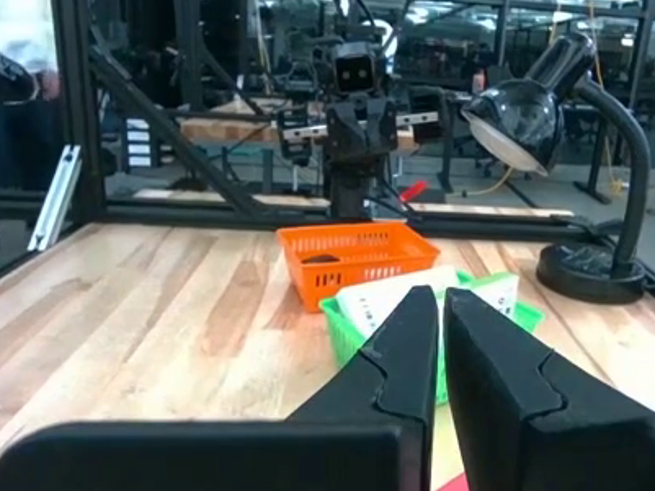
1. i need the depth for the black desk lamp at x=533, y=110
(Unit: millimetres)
Maybe 566 millimetres.
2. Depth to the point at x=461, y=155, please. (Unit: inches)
It's 145.5 inches away.
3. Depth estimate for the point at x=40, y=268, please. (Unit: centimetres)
It's about 64.7 centimetres away.
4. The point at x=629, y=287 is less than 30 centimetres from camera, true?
No.
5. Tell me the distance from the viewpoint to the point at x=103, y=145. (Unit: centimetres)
Maybe 79.7 centimetres.
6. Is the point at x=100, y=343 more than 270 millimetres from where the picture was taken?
Yes.
